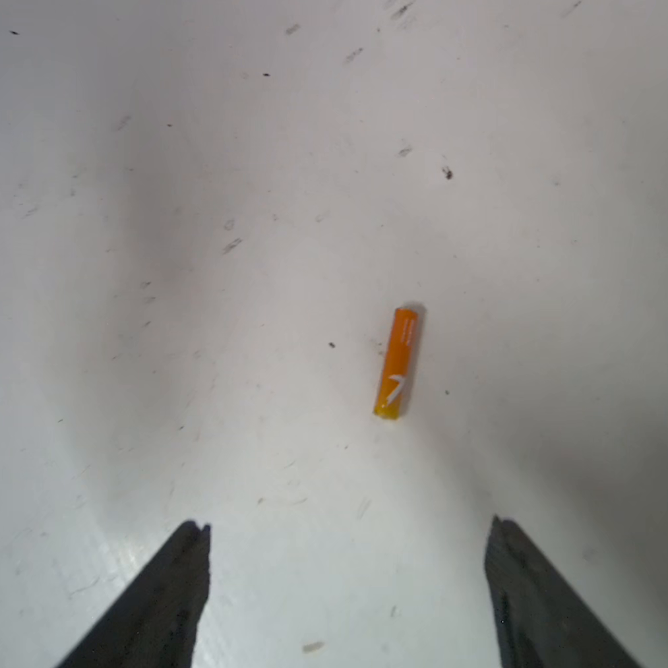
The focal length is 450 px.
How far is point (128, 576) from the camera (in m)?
0.179
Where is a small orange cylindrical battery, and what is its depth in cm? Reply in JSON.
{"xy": [400, 348], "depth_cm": 18.4}
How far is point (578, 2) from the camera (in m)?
0.236
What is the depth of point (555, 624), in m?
0.066
